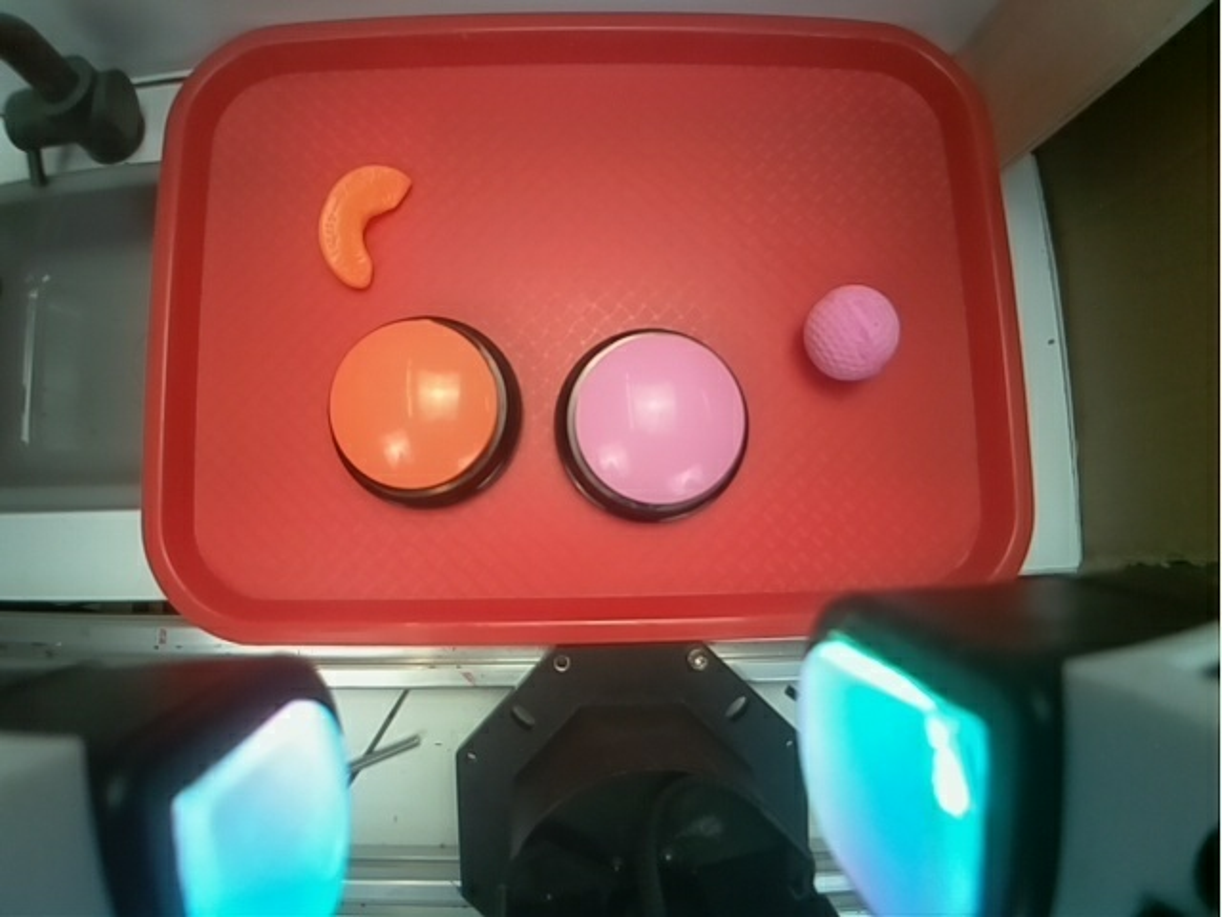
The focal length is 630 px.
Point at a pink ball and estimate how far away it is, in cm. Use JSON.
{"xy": [854, 333], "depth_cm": 26.2}
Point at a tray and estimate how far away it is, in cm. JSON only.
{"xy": [571, 113], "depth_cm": 31.1}
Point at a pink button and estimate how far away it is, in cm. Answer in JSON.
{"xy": [657, 421], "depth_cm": 26.5}
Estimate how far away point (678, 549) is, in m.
0.29
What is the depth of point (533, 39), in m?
0.31
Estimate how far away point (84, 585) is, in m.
0.29
